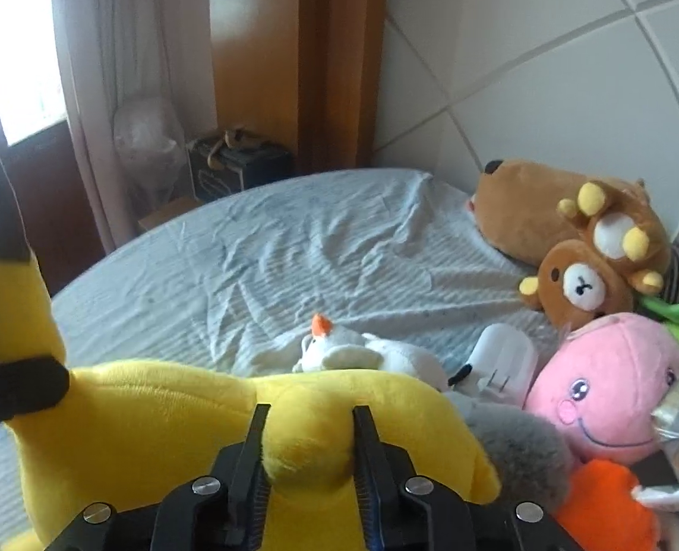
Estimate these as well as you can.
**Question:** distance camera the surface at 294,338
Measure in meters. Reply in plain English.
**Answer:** Along the camera's viewing axis, the surface at 294,338 is 0.339 meters out.

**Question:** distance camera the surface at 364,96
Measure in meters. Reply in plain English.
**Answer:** Relative to the camera, the surface at 364,96 sits at a depth of 0.638 meters.

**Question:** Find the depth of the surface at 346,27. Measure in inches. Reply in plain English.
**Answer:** The surface at 346,27 sits 22.3 inches from the camera.

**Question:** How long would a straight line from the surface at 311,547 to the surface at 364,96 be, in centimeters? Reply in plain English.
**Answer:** From the surface at 311,547 to the surface at 364,96 it is 69.8 centimeters.

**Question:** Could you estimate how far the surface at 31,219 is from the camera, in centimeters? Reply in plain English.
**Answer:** From the lens, the surface at 31,219 is about 102.3 centimeters away.

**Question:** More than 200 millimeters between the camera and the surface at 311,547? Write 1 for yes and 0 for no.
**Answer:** 0

